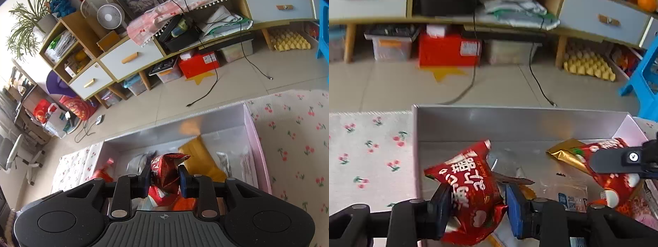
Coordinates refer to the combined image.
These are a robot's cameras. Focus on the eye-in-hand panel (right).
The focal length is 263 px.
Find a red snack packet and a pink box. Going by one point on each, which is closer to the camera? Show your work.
Red snack packet: pixel (471, 192), depth ≈ 14.1 cm
Pink box: pixel (417, 156), depth ≈ 18.1 cm
Depths: 14.1 < 18.1
Answer: red snack packet
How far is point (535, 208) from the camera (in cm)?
10.3
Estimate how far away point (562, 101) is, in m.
0.943
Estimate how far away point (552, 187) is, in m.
0.210
